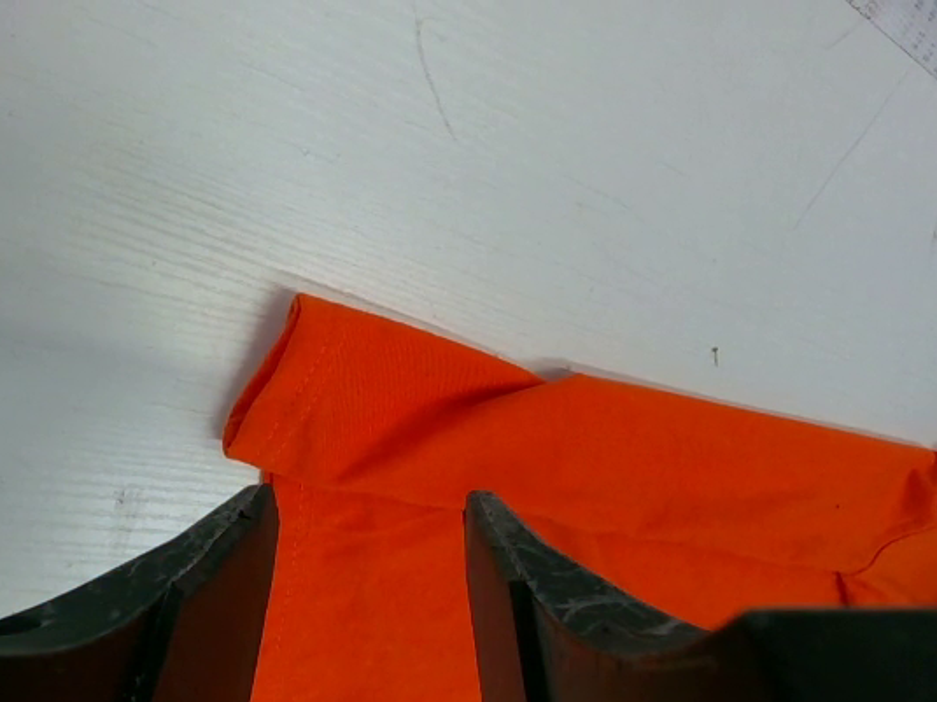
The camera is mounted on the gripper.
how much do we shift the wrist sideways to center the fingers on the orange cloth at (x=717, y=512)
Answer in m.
right by 0.173 metres
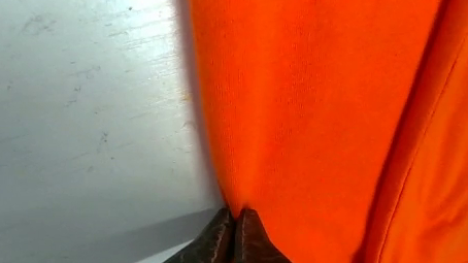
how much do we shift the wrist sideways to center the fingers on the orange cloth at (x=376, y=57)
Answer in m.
right by 0.048 metres
